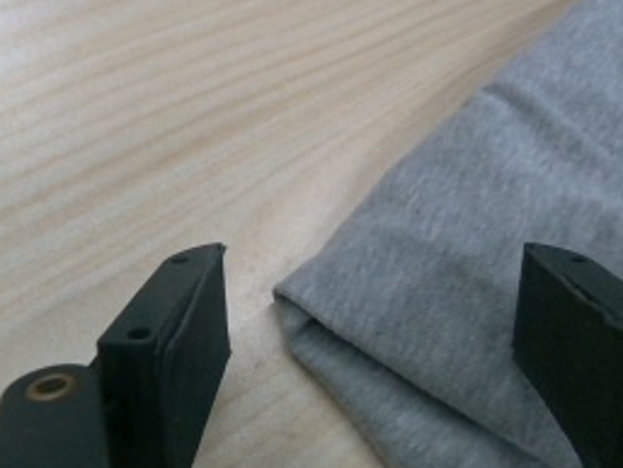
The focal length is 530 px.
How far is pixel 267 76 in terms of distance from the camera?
0.169m

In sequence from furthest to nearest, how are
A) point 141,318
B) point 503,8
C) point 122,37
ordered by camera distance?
point 503,8 > point 122,37 > point 141,318

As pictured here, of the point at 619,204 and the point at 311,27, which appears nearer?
the point at 619,204

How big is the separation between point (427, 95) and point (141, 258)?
10.7 centimetres

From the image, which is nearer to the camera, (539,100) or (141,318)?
(141,318)

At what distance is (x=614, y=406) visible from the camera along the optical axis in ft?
0.227

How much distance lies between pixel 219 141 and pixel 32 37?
0.065 meters

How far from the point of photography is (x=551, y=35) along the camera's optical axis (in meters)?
0.166

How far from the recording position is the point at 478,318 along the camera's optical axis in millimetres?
104

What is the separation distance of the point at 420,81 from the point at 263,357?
11.0 centimetres

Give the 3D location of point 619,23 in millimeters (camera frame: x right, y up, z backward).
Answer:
(104, 71, -174)

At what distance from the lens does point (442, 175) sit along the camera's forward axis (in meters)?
0.128

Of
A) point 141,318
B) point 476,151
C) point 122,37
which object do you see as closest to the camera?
point 141,318

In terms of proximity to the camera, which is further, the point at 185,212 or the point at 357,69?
the point at 357,69

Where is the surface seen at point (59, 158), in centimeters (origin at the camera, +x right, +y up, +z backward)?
(-6.7, 2.0, -14.3)

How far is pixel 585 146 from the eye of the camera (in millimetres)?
135

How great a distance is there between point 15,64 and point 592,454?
0.170m

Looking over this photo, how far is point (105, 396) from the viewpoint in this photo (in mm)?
68

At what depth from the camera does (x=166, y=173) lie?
146 millimetres

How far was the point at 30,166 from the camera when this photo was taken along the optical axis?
140 millimetres

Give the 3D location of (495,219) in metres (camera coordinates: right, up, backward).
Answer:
(0.042, 0.003, -0.117)

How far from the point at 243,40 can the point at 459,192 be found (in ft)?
0.309
